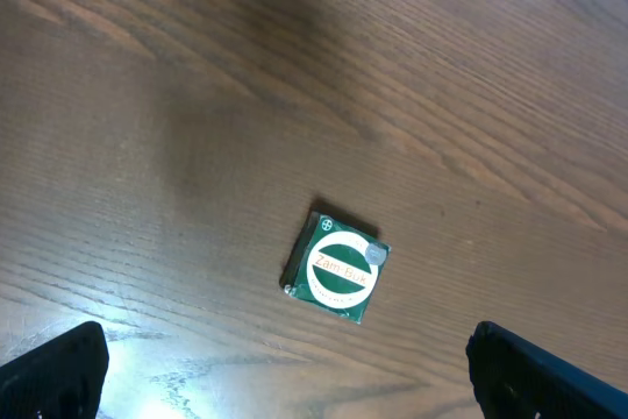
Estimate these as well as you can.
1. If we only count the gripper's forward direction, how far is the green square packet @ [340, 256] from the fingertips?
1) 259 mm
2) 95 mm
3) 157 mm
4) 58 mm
3) 157 mm
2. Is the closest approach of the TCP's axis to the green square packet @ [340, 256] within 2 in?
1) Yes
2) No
2) No
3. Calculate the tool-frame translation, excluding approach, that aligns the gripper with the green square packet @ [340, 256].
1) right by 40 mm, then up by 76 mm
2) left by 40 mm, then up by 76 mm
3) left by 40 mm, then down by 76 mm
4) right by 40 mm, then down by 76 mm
4) right by 40 mm, then down by 76 mm
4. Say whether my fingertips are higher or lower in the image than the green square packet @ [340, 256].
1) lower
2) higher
1) lower
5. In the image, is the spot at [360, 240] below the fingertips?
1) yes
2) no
2) no
